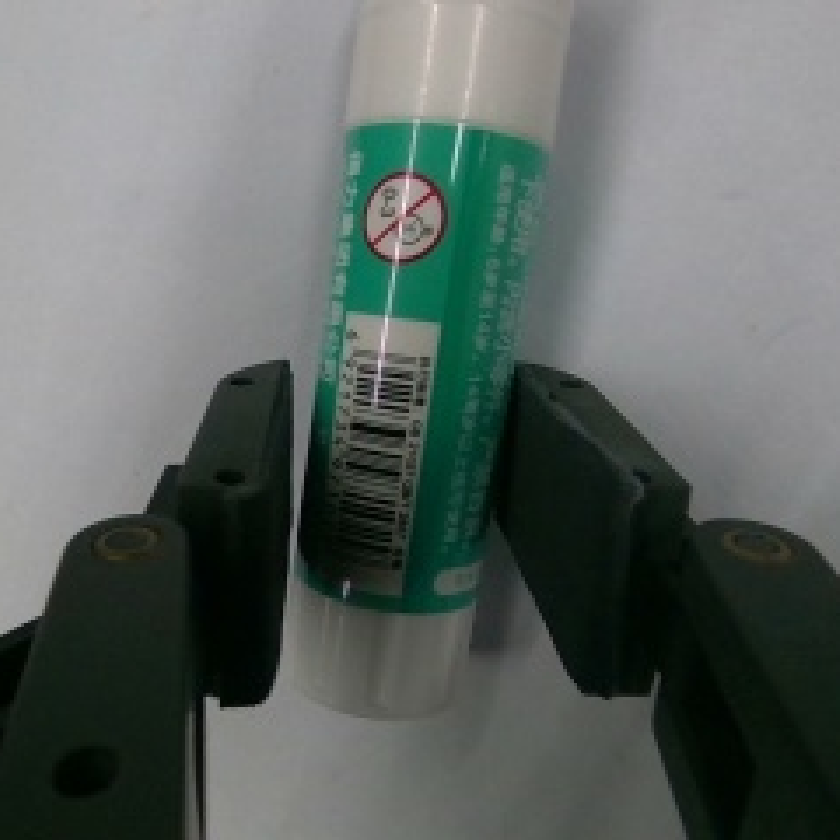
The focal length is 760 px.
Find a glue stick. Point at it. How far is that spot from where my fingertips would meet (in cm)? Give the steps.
Where the fingertips would meet: at (411, 470), depth ≈ 11.4 cm
Glue stick: at (456, 61), depth ≈ 8.4 cm
Forward = object depth - fingertip depth = 8.4 - 11.4 = -3.0 cm
Right of the fingertips ≈ 0.3 cm
Down from the fingertips ≈ -4.8 cm
Total distance = √(forward² + right² + down²) = √((-3.0)² + 0.3² + (-4.8)²) = 5.7 cm
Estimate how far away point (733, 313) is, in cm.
9.9
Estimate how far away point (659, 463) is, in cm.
7.2
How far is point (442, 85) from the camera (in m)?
0.09
